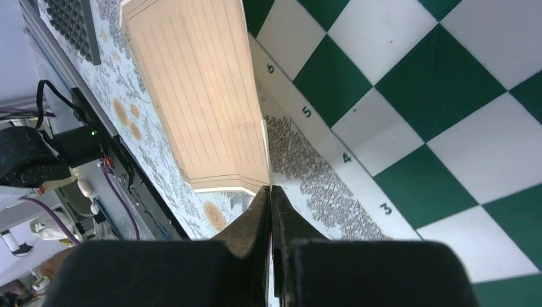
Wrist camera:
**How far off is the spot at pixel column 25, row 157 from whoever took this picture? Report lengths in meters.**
0.39 m

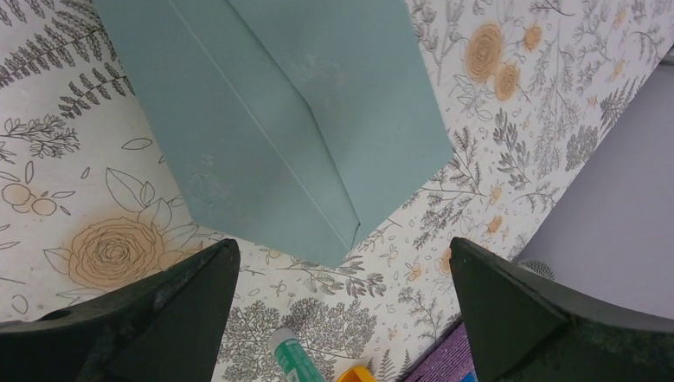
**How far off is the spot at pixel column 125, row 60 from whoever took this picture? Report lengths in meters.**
0.15 m

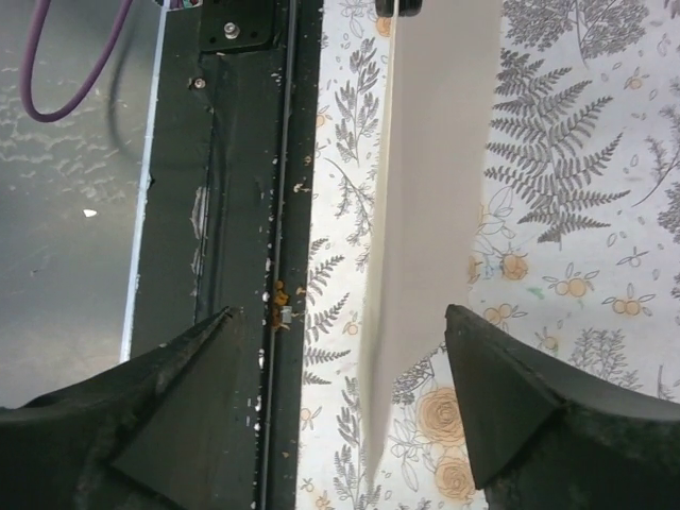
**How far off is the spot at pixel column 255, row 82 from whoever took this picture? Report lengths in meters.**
0.40 m

